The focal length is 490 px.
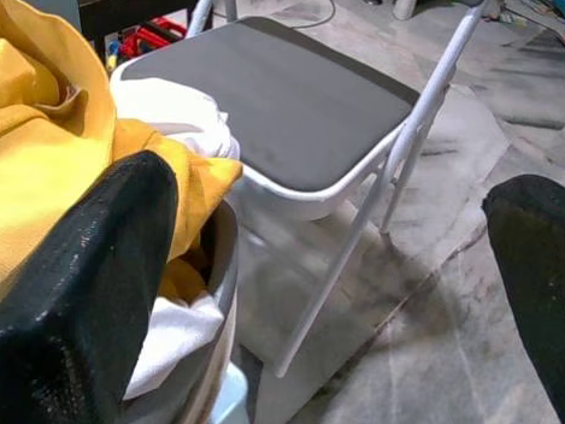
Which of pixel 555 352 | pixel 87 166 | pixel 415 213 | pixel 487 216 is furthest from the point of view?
pixel 415 213

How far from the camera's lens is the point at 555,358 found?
0.268 ft

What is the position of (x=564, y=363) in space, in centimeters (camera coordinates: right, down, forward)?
(4.5, 2.4, 7.9)

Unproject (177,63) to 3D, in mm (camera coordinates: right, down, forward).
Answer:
(-162, -231, 751)

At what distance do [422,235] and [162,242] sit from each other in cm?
109.5

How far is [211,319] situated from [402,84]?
677 mm

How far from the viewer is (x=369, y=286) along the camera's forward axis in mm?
1023

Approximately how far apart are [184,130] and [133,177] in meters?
0.272

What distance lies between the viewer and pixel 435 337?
0.965 m

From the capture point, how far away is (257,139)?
649 millimetres

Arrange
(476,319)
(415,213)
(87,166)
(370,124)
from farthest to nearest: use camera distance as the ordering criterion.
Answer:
(415,213) → (476,319) → (370,124) → (87,166)

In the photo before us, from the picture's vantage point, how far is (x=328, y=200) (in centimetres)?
59.8

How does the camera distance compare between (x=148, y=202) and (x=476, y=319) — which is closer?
(x=148, y=202)

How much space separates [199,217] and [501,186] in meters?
0.181

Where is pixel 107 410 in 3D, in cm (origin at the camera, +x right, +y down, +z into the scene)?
(-2.6, 3.0, 7.6)

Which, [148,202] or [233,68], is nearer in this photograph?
[148,202]

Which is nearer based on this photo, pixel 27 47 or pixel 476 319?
pixel 27 47

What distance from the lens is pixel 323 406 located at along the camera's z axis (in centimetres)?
85.6

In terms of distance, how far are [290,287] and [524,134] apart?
0.913m

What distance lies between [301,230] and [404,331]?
0.996 feet

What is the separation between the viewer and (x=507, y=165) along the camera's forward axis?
1332 millimetres

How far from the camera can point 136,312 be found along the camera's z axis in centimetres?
8.2

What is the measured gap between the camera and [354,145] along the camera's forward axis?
0.677 m
